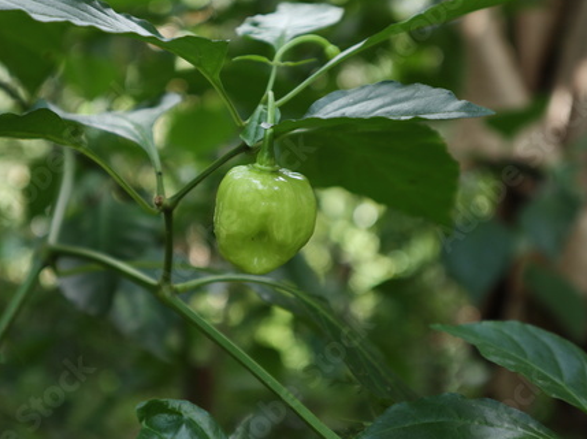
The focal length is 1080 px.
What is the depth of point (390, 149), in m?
0.465
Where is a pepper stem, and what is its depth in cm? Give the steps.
Pixel: (268, 140)
Opposite edges: (266, 168), (271, 90)
Size in pixels = sqrt((271 - 266)^2 + (168 - 90)^2) = 78 px
Physical size: about 2.8 cm
Distance = focal length * physical size / size in pixels = 1080 * 2.8 / 78 = 38.8 cm
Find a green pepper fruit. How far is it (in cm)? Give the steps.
Pixel: (263, 216)
Opposite edges: (240, 267), (285, 170)
Size in pixels = sqrt((285 - 240)^2 + (267 - 170)^2) = 107 px
Physical size: about 3.9 cm
Distance = focal length * physical size / size in pixels = 1080 * 3.9 / 107 = 39.4 cm
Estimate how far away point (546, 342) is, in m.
0.431
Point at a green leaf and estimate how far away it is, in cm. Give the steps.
Pixel: (385, 105)
Opposite edges: (275, 127), (489, 111)
Size in pixels = sqrt((489 - 275)^2 + (127 - 111)^2) = 215 px
Physical size: about 7.5 cm
Distance = focal length * physical size / size in pixels = 1080 * 7.5 / 215 = 37.7 cm
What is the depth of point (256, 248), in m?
0.393
